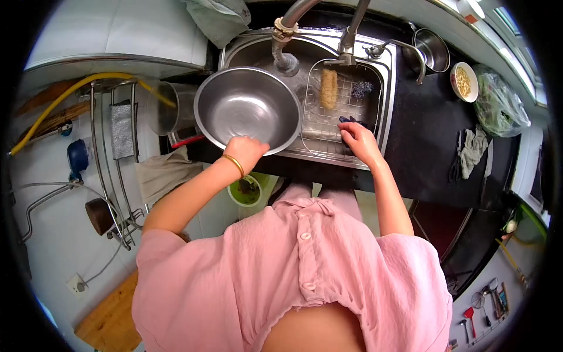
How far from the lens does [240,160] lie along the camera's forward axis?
1.208 feet

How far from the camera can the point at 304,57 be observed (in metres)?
0.626

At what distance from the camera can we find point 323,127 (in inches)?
27.08

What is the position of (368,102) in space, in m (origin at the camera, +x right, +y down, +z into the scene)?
(0.324, -0.248, 0.576)

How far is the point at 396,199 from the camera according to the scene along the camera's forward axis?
1.081 feet

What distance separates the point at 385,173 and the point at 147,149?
80.1cm

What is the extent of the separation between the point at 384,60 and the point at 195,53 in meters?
0.577

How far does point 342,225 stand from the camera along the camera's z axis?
276mm

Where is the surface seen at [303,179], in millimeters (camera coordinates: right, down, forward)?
(92, 41, 748)

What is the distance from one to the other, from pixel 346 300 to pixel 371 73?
0.657 metres

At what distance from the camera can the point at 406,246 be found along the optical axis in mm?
203

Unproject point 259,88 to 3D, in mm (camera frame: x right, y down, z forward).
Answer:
(-67, -251, 518)

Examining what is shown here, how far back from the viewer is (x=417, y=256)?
0.180m

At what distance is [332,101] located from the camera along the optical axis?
1.851 ft

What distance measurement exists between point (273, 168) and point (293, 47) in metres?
0.529

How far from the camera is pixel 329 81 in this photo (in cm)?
51.8
